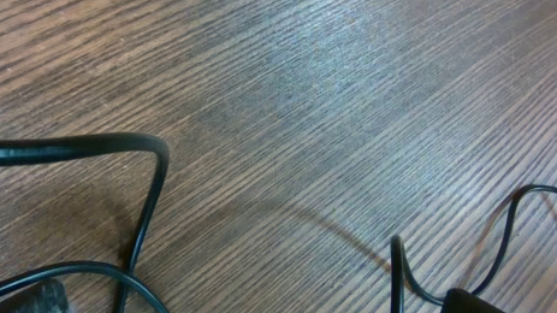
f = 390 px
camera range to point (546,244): 0.24 m
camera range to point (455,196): 0.20 m
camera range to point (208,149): 0.14 m
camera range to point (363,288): 0.17 m
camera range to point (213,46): 0.14 m
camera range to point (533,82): 0.23 m
